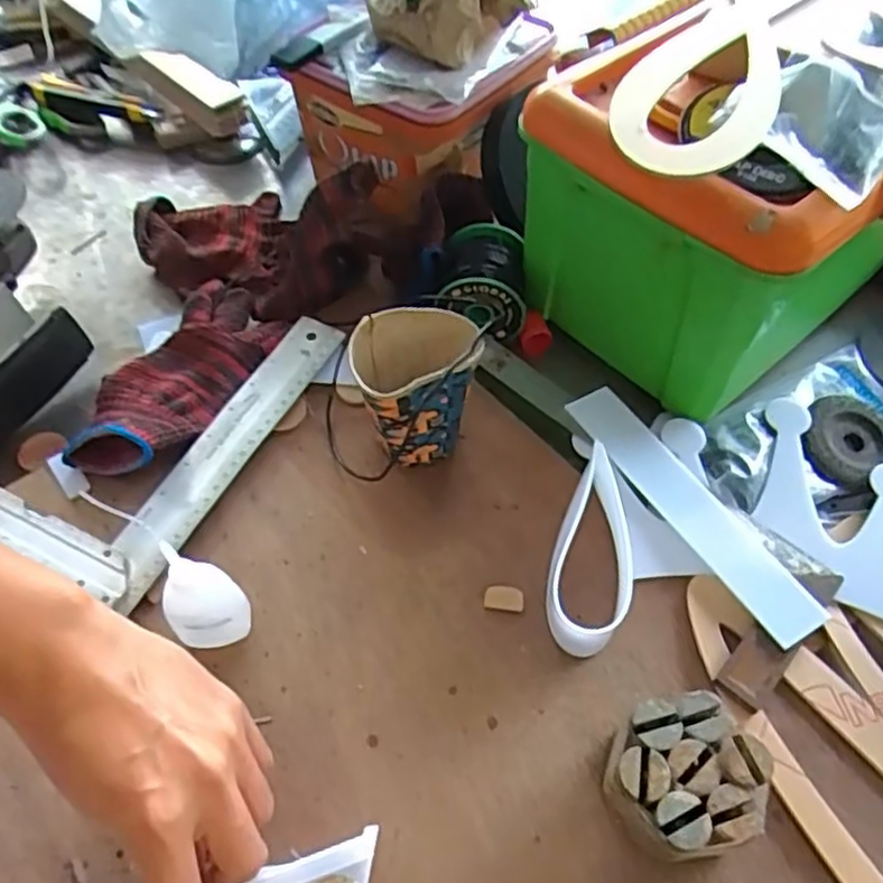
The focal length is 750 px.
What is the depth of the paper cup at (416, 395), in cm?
49.9
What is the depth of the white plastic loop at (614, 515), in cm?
47.6
